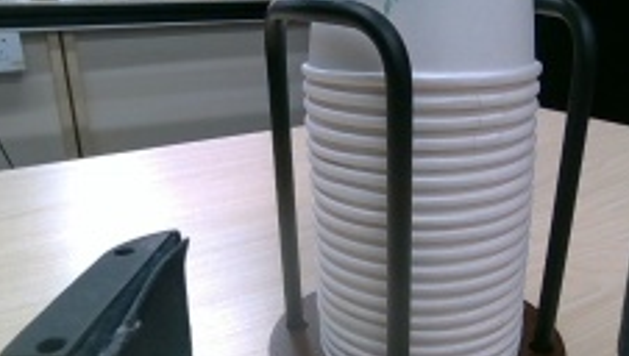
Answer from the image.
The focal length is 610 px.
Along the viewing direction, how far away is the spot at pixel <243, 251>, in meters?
The depth is 0.324 m.
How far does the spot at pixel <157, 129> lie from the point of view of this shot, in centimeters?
The depth is 167.8 cm.
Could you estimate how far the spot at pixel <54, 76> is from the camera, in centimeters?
Looks like 150.6 cm.
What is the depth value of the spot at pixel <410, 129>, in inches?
About 5.9 in from the camera.
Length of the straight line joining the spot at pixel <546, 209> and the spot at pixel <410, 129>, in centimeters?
The distance is about 25.2 cm.
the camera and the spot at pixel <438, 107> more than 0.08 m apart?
Yes.
